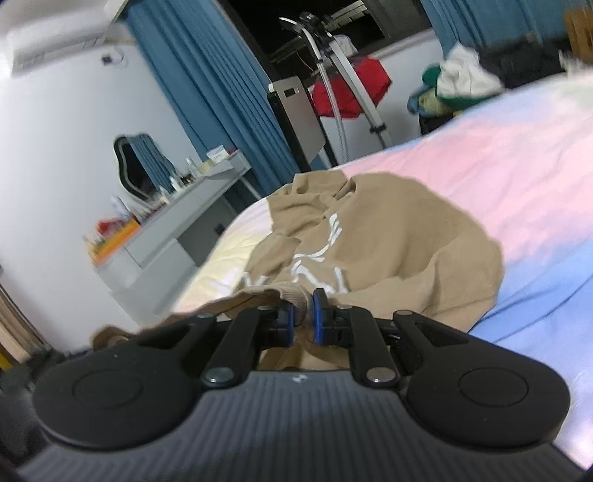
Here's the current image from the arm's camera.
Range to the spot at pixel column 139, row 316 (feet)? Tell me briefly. About 4 feet.
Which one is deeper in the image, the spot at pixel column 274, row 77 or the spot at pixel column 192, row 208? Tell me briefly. My answer is the spot at pixel column 274, row 77.
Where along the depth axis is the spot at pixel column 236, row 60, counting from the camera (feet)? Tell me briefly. The camera is 5 feet from the spot at pixel column 236, row 60.
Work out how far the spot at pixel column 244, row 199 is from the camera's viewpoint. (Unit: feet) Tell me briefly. Close to 7 feet.
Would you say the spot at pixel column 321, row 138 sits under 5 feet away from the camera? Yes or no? yes
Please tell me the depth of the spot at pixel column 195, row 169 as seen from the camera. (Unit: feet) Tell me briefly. Depth: 6 feet.
